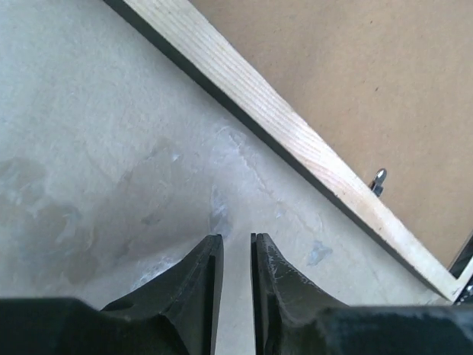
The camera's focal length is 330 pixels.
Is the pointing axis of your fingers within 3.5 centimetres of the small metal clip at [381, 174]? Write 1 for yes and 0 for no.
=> 0
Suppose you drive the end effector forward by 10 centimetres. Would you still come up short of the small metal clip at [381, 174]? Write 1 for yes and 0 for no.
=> 0
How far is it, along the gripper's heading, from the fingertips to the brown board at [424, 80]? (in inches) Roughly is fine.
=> 3 inches
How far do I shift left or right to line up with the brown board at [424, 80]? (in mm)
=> right 103 millimetres
